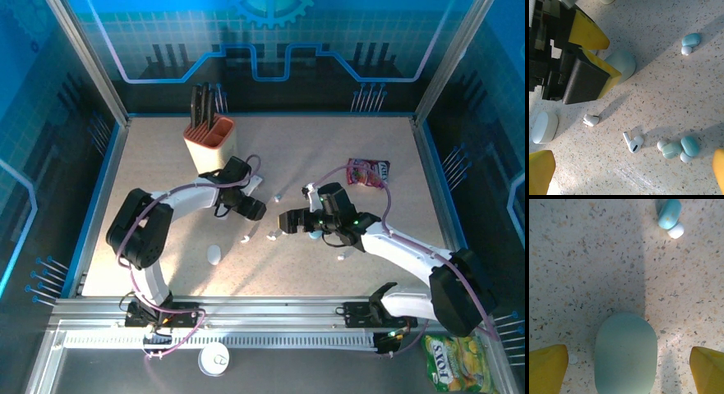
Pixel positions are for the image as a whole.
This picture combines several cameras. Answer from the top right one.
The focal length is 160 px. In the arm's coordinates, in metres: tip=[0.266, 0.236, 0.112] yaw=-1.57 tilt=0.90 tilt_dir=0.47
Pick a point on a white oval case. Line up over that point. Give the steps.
White oval case: pixel (544, 126)
Spot straight below the gripper: (676, 154)
Offset right in the picture ≈ -0.227 m
Offset up in the picture ≈ 0.046 m
Picture right, in the arm's axes = (cos(yaw), sin(yaw)) = (cos(-1.57), sin(-1.57)) = (0.001, -1.000)
Picture up, in the arm's axes = (-sin(yaw), cos(yaw)) = (1.000, 0.001)
Move = offset right × picture right + offset up × picture up = -0.227 × (0.001, -1.000) + 0.046 × (1.000, 0.001) = (0.046, 0.227) m
Target = tip + move = (0.266, 0.236) + (0.046, 0.227) = (0.312, 0.463) m
Distance to move = √(0.046² + 0.227²) = 0.232 m
Already lined up (within 0.02 m)? 0.232 ≥ 0.02, so no
